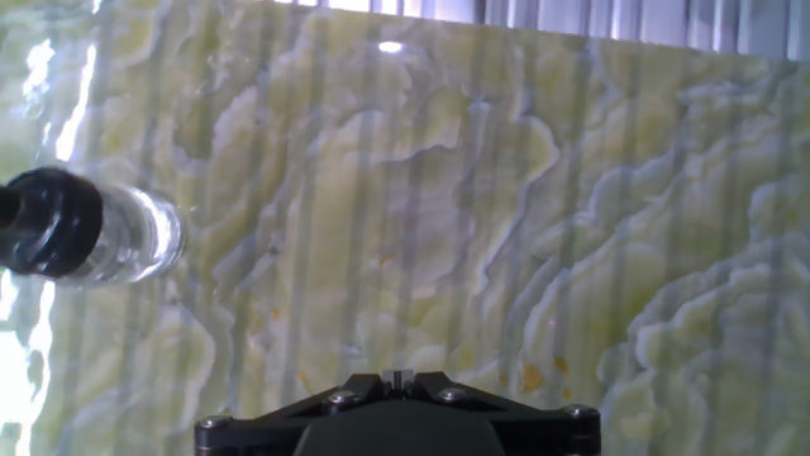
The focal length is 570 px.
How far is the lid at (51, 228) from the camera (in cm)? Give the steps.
True size ≈ 5.9 cm
Endpoints: (51, 169), (51, 276)
Size in pixels = 276 - 169 = 107 px
Depth = focal length · true size / size in pixels = 570 · 5.9 / 107 = 31.4 cm
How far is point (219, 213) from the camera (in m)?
0.426
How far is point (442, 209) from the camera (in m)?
0.430
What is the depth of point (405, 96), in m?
0.430
